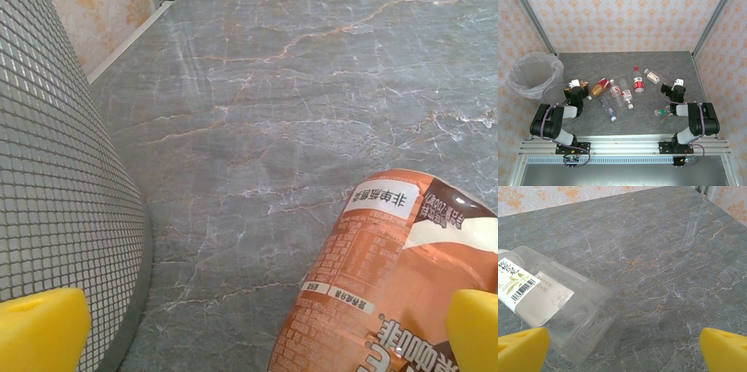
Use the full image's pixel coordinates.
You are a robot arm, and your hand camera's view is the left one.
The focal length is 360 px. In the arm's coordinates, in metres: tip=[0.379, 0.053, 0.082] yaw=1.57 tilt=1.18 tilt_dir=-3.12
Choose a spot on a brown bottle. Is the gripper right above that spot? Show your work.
Brown bottle: pixel (396, 292)
Going straight down, the gripper lands at: (273, 342)
Gap right in the picture ≈ 0.037 m
Gap up in the picture ≈ 0.007 m
Picture right, in the arm's axes = (cos(yaw), sin(yaw)) = (cos(1.57), sin(1.57)) = (0.001, 1.000)
Picture up, in the arm's axes = (-sin(yaw), cos(yaw)) = (-1.000, 0.001)
Move = gap right × picture right + gap up × picture up = 0.037 × (0.001, 1.000) + 0.007 × (-1.000, 0.001) = (-0.007, 0.037) m
Goal = tip + move = (0.379, 0.053) + (-0.007, 0.037) = (0.372, 0.090) m
Length of the move = √((-0.007)² + 0.037²) = 0.038 m
Lined up (within 0.02 m)? 0.038 ≥ 0.02, so no
